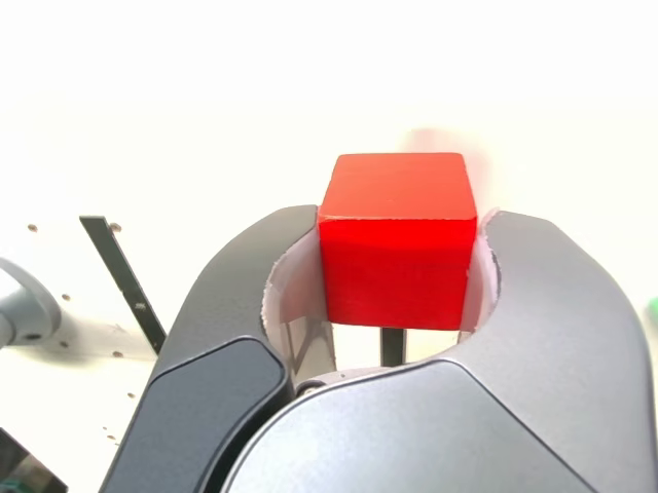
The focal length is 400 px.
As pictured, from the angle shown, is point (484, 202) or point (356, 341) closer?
point (484, 202)

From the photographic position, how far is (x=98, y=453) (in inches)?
19.69

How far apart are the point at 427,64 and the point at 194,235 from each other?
165 millimetres

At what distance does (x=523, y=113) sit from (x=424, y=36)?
0.056 metres

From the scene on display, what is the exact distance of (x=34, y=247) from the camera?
0.281 m

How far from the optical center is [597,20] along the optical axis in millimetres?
153

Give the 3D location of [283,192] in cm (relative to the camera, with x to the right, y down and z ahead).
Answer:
(-2.3, -3.0, 22.2)

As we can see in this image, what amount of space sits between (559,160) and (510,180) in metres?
0.023

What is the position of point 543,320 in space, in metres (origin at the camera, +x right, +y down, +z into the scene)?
(0.037, 0.013, 0.067)

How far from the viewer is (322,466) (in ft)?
0.170

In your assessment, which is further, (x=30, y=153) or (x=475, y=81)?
(x=30, y=153)

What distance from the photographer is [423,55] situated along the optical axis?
0.170 metres

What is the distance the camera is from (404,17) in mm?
162

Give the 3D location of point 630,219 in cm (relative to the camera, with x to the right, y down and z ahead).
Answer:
(15.3, -1.4, 20.0)

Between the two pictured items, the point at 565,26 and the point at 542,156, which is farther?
the point at 542,156

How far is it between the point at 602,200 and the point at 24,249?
0.364 meters

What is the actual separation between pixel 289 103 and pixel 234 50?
0.033 m

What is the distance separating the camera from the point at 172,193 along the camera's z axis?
0.234 metres

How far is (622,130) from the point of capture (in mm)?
175

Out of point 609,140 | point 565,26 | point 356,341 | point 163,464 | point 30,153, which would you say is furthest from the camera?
point 356,341

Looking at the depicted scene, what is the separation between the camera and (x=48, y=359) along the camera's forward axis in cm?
37.6

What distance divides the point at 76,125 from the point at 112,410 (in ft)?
1.067

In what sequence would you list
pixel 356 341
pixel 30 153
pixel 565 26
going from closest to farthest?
1. pixel 565 26
2. pixel 30 153
3. pixel 356 341
